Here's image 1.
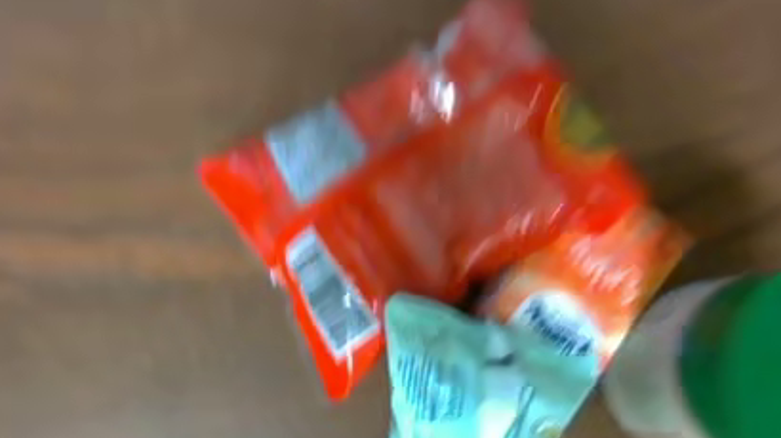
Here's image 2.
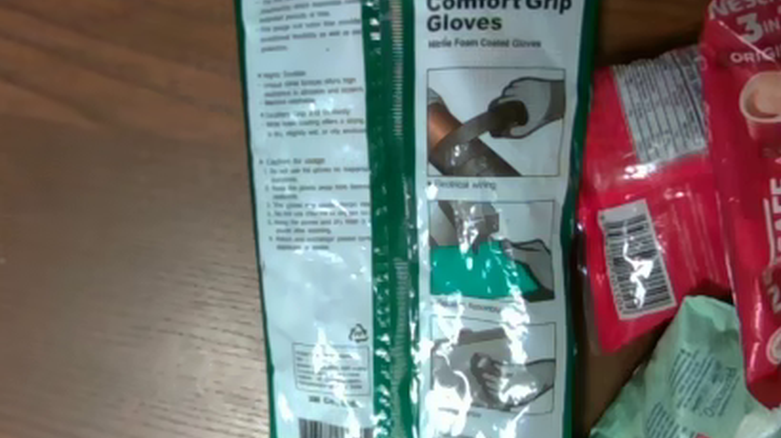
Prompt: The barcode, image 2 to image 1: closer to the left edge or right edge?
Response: left edge

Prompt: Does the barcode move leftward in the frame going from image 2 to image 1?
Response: yes

